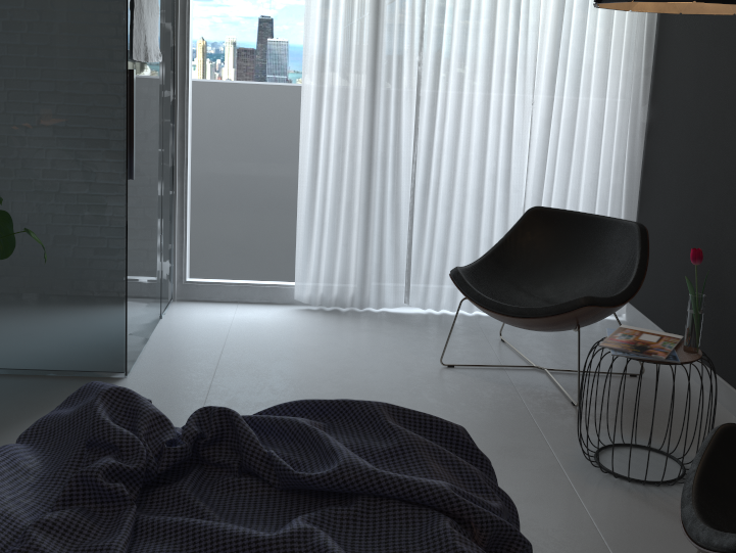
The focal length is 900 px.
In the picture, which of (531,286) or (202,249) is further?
(202,249)

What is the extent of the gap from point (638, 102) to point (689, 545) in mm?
2695

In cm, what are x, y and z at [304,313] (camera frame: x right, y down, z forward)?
(-34, 19, 485)

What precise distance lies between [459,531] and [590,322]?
2.33 meters

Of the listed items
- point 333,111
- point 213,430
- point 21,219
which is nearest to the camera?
point 213,430

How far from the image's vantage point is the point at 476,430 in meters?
3.45

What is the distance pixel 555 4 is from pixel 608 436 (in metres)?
2.35

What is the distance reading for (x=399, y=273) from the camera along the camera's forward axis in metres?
4.92

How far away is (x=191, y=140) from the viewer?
15.8ft

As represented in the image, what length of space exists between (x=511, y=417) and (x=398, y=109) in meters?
1.82

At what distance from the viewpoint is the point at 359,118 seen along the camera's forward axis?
471 centimetres

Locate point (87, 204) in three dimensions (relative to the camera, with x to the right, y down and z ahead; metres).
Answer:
(-1.13, -0.29, 3.62)

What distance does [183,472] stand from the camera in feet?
6.01

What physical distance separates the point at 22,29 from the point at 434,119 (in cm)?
209

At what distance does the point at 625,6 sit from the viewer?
3.09 m

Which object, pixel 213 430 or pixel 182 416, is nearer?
pixel 213 430

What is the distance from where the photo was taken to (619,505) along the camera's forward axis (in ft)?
9.62

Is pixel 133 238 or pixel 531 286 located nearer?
pixel 133 238

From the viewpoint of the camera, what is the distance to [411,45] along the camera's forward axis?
4.61 meters

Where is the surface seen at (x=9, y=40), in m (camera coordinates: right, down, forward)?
(-1.39, -0.91, 3.44)

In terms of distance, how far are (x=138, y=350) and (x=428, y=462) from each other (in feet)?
8.23

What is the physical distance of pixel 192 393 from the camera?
3.67 metres

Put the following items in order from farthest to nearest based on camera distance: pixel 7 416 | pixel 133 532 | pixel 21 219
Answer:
pixel 21 219 > pixel 7 416 > pixel 133 532
